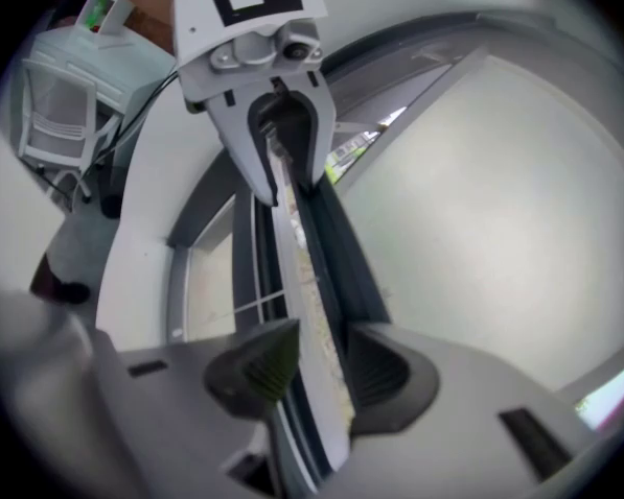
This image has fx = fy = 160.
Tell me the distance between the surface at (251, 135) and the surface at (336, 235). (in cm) 10.5 centimeters.
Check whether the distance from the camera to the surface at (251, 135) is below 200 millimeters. Yep.
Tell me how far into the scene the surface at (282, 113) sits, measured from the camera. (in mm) 134 millimeters.
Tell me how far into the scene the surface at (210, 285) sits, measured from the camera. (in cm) 72.4 centimeters.
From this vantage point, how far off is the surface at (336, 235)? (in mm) 133 millimeters.
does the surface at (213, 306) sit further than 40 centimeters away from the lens Yep.
